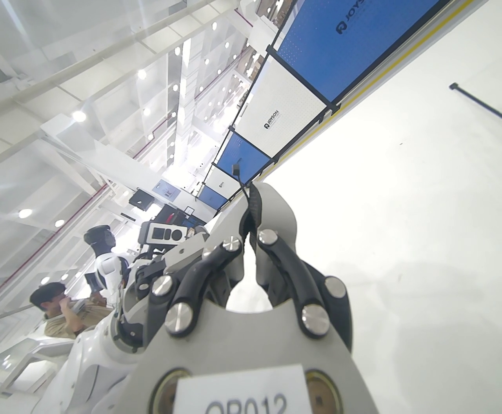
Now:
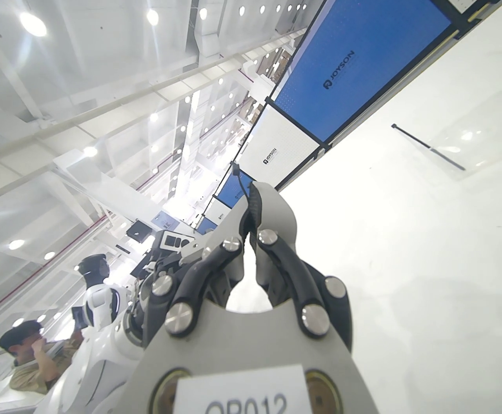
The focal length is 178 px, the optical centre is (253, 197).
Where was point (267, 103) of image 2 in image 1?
[269, 54]
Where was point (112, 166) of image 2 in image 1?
[104, 132]
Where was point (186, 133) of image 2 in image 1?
[179, 93]
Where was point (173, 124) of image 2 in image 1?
[163, 82]
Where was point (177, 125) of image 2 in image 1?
[168, 84]
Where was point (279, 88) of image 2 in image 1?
[283, 34]
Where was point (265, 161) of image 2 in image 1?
[266, 126]
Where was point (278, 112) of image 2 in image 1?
[281, 65]
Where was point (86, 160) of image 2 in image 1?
[76, 127]
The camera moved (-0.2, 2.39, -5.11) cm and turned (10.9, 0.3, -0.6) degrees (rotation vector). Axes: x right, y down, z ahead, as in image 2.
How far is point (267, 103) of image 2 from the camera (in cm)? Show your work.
Match in image 1: (269, 54)
Lens distortion: small
With the camera's turn undone = (269, 54) rotated by (-10.9, -0.3, 0.6) degrees = (267, 103)
Parallax in x = 267 - 267 = 0 px, too small to triangulate
Depth ≈ 232.5 cm
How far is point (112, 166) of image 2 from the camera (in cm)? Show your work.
Match in image 1: (104, 132)
Lens distortion: small
With the camera's turn undone = (104, 132) rotated by (-10.9, -0.3, 0.6) degrees = (110, 167)
Parallax in x = 110 - 112 = -2 px, too small to triangulate
Depth ≈ 641.3 cm
